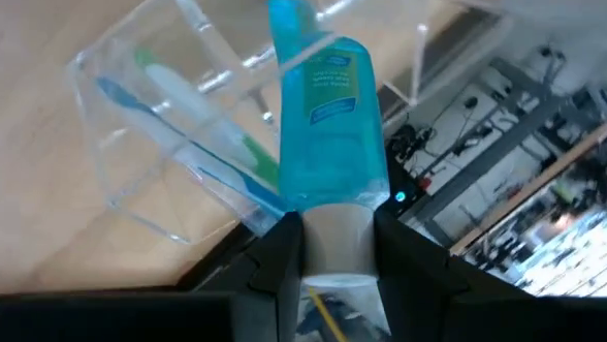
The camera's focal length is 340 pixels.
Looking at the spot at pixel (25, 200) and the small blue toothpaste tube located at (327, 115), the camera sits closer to the small blue toothpaste tube located at (327, 115).
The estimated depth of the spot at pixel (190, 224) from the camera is twenty-seven centimetres.
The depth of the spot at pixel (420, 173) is two hundred forty-eight centimetres.
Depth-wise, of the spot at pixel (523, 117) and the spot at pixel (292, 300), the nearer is the spot at pixel (292, 300).
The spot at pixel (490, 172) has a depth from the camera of two hundred thirty-three centimetres.
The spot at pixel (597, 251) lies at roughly two hundred thirty-seven centimetres from the camera.
